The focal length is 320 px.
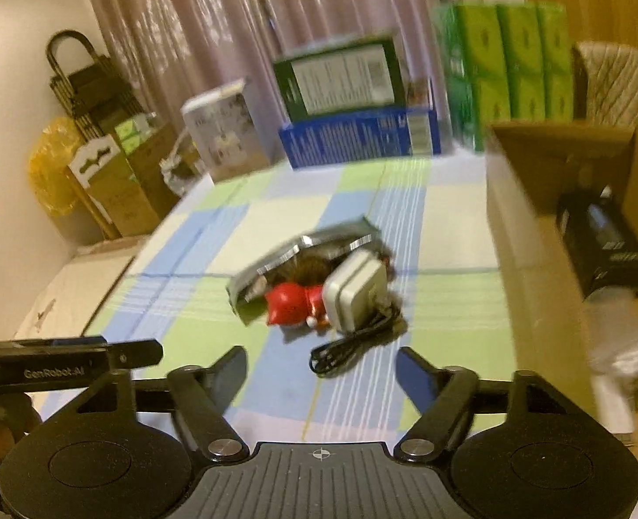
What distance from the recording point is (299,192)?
1.796ft

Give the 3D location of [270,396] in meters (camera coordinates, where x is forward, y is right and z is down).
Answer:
(0.281, -0.045, 0.125)

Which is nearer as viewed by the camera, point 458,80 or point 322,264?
point 322,264

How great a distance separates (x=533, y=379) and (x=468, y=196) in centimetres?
39.5

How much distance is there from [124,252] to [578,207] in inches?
56.44

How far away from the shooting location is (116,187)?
1.12 metres

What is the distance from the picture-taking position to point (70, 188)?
122.1cm

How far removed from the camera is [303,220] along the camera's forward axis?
484 mm

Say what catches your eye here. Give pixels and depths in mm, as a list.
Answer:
- black carton (603, 251): 227 mm

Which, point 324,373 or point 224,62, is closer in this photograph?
point 324,373

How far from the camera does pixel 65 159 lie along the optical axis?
1145 millimetres

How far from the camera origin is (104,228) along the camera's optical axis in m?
1.31

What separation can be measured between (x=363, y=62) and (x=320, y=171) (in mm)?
213

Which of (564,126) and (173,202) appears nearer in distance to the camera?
(564,126)

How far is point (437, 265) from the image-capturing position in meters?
0.34

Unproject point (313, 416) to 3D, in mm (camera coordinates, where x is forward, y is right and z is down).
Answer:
(255, -5, 131)

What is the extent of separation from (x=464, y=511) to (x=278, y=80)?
0.58 m

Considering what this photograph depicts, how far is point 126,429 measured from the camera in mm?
54
